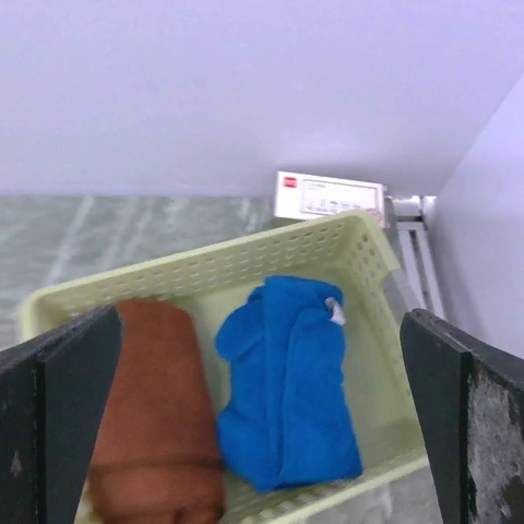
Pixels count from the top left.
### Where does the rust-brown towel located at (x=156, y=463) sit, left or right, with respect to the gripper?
Left

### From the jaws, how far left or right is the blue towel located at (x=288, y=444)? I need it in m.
Right by 0.012m

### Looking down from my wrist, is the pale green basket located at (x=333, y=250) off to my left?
Nope

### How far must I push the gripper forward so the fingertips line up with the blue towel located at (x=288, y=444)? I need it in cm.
3.5cm

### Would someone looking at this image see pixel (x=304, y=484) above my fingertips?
Nope

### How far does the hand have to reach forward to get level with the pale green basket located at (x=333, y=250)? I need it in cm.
22.2cm

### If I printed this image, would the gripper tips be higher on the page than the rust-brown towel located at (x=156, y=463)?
Yep

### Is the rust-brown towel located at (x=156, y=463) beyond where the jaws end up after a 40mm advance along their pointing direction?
Nope

